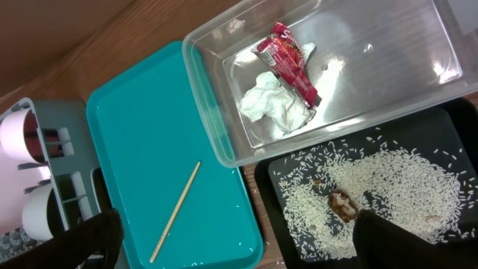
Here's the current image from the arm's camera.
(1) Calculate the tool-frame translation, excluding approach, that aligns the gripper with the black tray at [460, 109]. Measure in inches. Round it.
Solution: right 11 inches, down 1 inch
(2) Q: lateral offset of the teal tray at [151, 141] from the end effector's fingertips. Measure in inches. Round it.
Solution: left 7 inches
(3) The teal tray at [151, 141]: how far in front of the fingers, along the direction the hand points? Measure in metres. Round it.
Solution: 0.35 metres
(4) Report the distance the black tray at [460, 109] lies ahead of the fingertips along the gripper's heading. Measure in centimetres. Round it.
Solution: 20 centimetres
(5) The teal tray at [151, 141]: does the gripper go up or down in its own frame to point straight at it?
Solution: down
